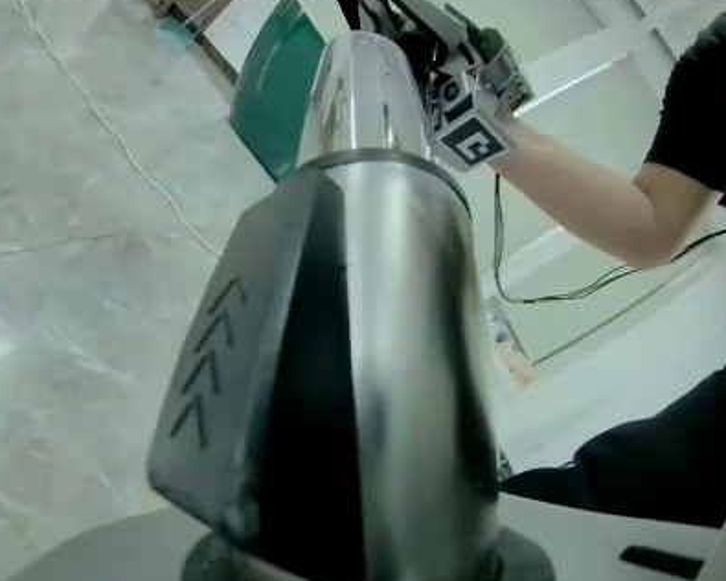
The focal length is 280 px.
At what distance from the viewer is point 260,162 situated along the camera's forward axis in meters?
1.272

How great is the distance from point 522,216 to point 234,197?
72.28 inches

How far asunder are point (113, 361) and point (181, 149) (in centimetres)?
73.8

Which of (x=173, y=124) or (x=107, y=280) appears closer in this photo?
(x=107, y=280)

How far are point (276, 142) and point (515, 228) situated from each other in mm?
1633

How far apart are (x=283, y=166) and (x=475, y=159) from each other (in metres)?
1.188

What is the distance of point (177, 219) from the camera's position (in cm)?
58.6

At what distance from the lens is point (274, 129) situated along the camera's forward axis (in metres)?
1.186

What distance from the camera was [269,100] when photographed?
112.6 cm

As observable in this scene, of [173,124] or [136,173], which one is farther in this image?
[173,124]

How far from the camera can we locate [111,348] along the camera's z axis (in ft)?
1.024

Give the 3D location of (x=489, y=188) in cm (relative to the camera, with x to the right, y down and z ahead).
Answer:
(87.5, -73.0, 183.7)

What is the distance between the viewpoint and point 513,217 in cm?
185.0

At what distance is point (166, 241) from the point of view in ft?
1.706

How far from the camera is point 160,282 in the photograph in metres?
0.457

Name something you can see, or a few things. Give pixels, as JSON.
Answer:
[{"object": "wand", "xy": [368, 219]}]

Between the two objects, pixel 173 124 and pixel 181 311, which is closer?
pixel 181 311

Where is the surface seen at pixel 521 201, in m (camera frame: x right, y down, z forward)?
(1.102, -0.654, 1.810)
